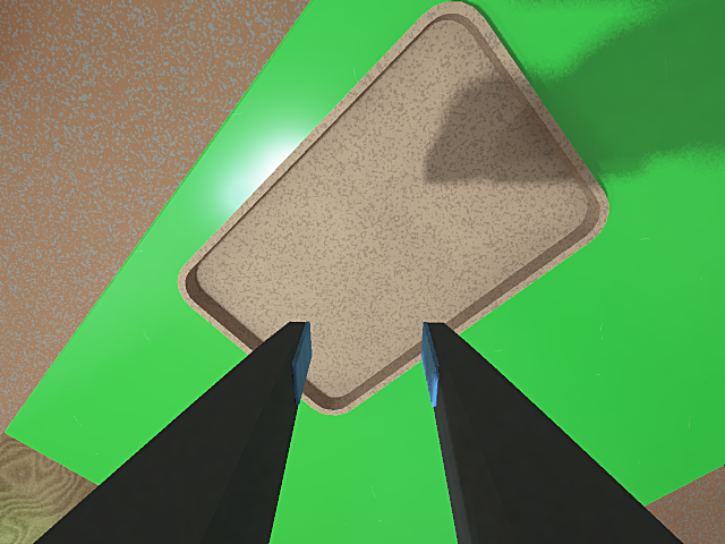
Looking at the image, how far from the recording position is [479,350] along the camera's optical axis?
0.347 meters

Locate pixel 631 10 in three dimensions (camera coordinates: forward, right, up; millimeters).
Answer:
(243, 176, 171)

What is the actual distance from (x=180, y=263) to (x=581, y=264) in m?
0.344

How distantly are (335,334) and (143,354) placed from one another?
19.4 centimetres

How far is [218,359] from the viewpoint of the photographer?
36.4 centimetres

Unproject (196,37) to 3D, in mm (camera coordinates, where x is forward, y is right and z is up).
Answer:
(1025, -460, 648)

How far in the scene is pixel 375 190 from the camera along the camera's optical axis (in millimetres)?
291

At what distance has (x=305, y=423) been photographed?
0.390 metres

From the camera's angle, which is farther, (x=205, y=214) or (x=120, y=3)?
(x=120, y=3)

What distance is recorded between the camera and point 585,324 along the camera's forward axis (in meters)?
0.332

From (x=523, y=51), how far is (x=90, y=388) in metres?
0.496

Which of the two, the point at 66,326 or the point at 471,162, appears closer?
the point at 471,162

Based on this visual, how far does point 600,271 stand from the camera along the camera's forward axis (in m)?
0.312

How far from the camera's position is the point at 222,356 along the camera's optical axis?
0.362 metres

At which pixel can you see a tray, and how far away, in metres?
(401, 213), 0.297 metres

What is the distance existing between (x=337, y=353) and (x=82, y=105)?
1.248m

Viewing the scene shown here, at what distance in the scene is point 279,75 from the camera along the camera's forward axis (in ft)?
0.871

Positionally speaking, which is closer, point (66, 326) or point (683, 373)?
point (683, 373)
